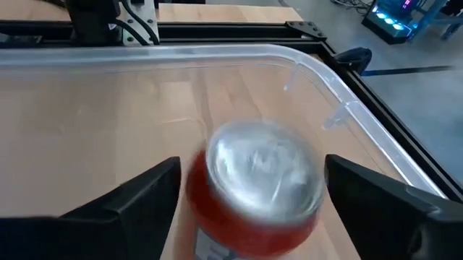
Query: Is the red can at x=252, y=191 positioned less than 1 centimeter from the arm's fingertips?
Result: No
